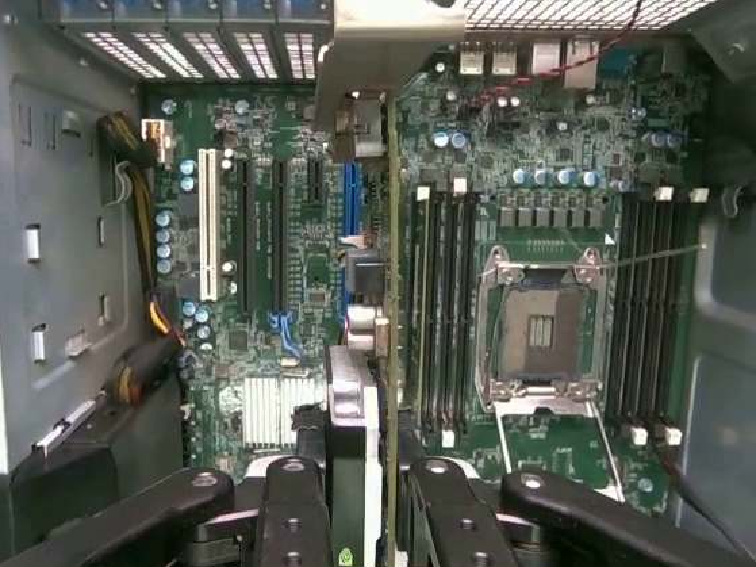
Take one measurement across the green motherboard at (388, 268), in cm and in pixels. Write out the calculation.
Physical size ≈ 31.5 cm
Opposite edges: (160, 258), (687, 283)
Size in pixels = √((687 − 160)² + (283 − 258)²) = 528 px
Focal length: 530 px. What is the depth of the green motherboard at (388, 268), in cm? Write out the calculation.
Depth = focal length × physical size / size in pixels = 530 × 31.5 / 528 = 31.6 cm
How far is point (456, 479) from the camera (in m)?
0.102
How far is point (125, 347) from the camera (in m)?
0.287
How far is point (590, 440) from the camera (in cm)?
33.1
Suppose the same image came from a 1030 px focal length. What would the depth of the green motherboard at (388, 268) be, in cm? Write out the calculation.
Depth = focal length × physical size / size in pixels = 1030 × 31.5 / 528 = 61.4 cm
